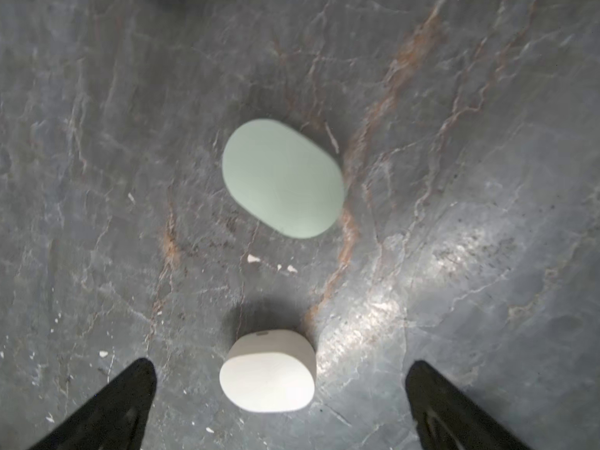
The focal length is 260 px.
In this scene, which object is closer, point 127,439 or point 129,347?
point 127,439

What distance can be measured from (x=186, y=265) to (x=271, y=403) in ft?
0.31

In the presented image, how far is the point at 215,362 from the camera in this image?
0.609 ft

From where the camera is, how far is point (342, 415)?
0.18 m

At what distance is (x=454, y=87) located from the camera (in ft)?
0.39

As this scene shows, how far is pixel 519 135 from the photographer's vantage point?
12.1 cm

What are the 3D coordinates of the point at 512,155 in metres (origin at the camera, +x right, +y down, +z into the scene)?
(0.095, -0.029, 0.123)

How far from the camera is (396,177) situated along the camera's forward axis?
0.437 feet

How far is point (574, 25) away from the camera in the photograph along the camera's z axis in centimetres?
10.8

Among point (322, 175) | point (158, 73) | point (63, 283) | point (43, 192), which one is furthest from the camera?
point (63, 283)

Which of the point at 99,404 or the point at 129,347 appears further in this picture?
the point at 129,347

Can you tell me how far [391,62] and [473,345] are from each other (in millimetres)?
146

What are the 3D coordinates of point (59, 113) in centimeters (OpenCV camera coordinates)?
(-14.8, -6.4, 14.9)

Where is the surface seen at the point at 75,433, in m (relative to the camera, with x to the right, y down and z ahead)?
(-0.053, 0.046, 0.058)

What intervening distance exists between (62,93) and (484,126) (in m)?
0.23

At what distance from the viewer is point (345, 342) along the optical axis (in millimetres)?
164

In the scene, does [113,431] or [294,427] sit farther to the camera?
[294,427]

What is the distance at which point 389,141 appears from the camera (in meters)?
0.13

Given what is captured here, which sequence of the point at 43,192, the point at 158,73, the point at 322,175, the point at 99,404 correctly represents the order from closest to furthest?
the point at 99,404 < the point at 322,175 < the point at 158,73 < the point at 43,192

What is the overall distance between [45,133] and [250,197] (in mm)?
149

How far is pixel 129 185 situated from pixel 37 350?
19.1cm

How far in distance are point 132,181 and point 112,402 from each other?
0.12 metres

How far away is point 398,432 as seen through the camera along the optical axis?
0.18m
